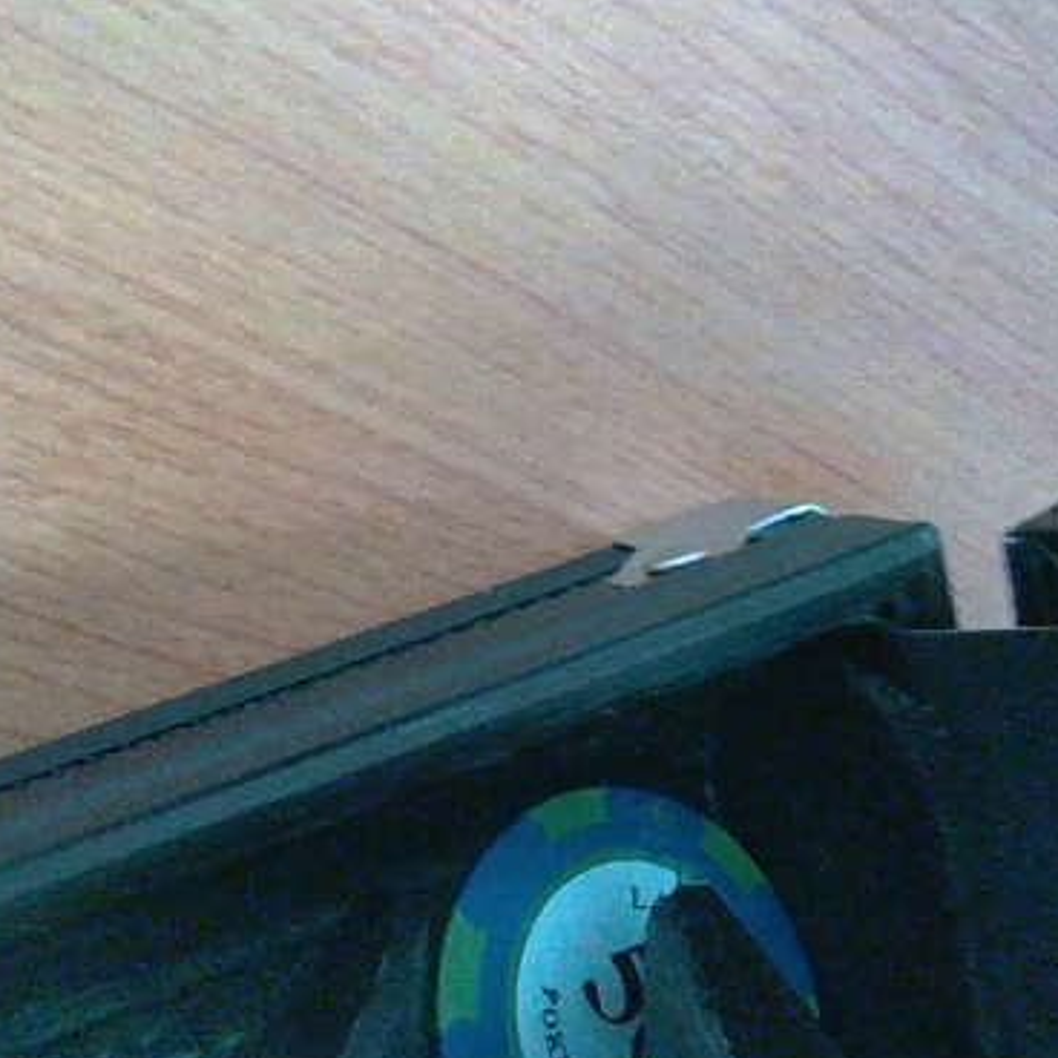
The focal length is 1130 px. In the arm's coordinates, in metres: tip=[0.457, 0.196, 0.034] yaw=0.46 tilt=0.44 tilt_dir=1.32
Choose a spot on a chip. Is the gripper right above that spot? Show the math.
Chip: pixel (541, 987)
Going straight down, the gripper lands at: (534, 946)
Offset right in the picture ≈ 0.000 m
Offset up in the picture ≈ -0.002 m
Picture right, in the arm's axes = (cos(yaw), sin(yaw)) = (cos(0.46), sin(0.46)) = (0.896, 0.444)
Picture up, in the arm's axes = (-sin(yaw), cos(yaw)) = (-0.444, 0.896)
Move = offset right · picture right + offset up · picture up = 0.000 · (0.896, 0.444) + (-0.002) · (-0.444, 0.896) = (0.001, -0.002) m
New position = tip + move = (0.457, 0.196) + (0.001, -0.002) = (0.458, 0.194) m
Distance to move = √(0.001² + (-0.002)²) = 0.002 m
Lined up (within 0.02 m)? 0.002 < 0.02, so yes
